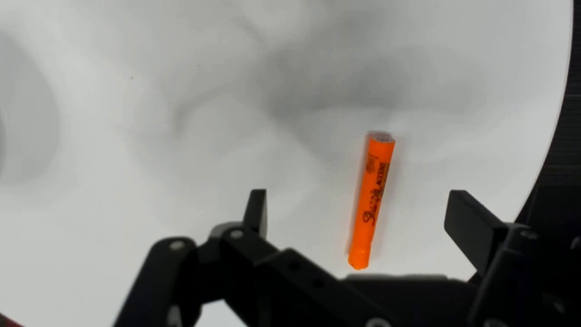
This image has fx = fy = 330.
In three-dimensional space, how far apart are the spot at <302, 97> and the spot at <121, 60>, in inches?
Around 5.3 in.
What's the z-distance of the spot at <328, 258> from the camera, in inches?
11.9 in, roughly.
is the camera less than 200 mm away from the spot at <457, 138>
No
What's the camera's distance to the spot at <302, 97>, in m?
0.246 m, roughly.
